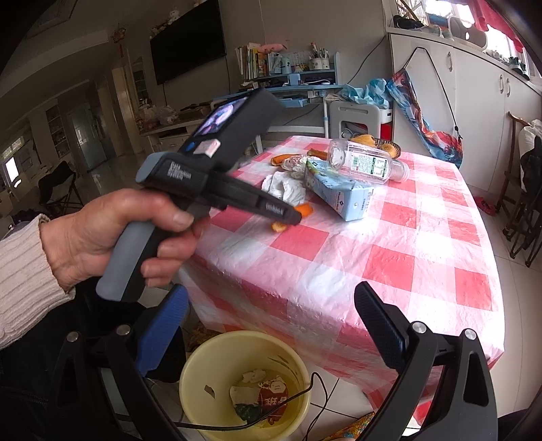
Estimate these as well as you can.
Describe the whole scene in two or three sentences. A hand reaches in from the left, holding a black handheld device with a small screen, in a room with a tiled floor. Beside it is a table covered with a checked cloth, with a clear container, a box and other small items on it, and an open bin stands on the floor below. Further back are a desk with books, a dark wall-mounted screen and some cabinets.
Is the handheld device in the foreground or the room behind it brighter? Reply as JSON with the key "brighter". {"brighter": "room"}
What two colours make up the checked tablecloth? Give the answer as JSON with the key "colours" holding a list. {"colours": ["pink", "white"]}
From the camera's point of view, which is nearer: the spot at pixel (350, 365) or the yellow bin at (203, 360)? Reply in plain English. Closer: the spot at pixel (350, 365)
